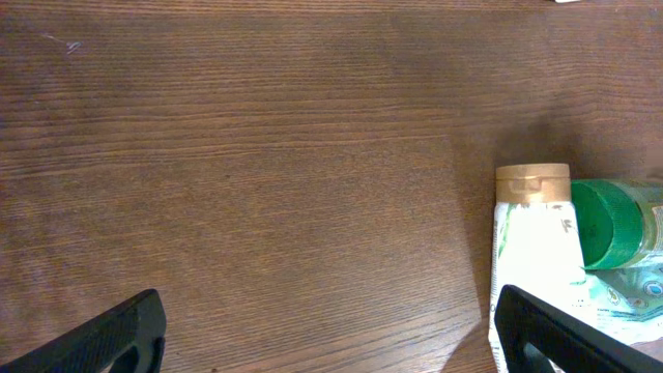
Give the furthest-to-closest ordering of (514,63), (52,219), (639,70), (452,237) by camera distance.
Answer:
(639,70) → (514,63) → (452,237) → (52,219)

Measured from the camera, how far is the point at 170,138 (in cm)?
23.2

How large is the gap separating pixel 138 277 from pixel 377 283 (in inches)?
6.53

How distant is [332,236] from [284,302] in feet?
0.188

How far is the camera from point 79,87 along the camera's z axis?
22.3 centimetres

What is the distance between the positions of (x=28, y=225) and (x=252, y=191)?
14.0 centimetres

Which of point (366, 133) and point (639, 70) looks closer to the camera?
point (366, 133)

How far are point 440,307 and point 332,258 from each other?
95 mm

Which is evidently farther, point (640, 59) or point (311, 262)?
point (640, 59)

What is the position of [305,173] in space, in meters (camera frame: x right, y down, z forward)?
(-0.020, -0.010, 0.249)

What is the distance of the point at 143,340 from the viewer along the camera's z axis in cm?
8.5

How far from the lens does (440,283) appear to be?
26.3 cm

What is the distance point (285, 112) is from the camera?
250mm

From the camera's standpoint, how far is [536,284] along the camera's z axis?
0.762 ft

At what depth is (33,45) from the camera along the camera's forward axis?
220 millimetres

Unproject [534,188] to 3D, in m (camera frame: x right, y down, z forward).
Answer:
(0.142, 0.000, 0.235)

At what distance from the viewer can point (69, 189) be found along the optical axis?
0.712ft

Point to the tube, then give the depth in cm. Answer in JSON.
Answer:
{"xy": [534, 249], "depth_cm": 23.0}
